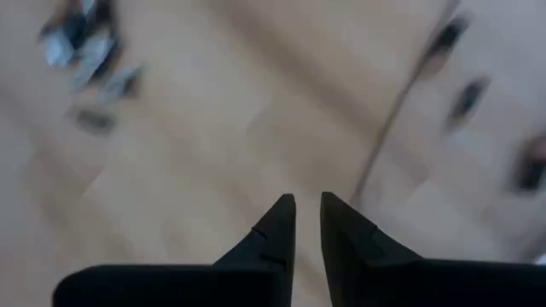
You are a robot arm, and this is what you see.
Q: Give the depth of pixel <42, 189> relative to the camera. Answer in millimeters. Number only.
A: 315
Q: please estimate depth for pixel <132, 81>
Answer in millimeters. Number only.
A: 294
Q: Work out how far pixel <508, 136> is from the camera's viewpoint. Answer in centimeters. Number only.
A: 23.1
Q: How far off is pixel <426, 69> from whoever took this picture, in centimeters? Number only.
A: 24.2
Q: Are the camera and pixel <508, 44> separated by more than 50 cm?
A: no
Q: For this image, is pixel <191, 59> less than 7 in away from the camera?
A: no
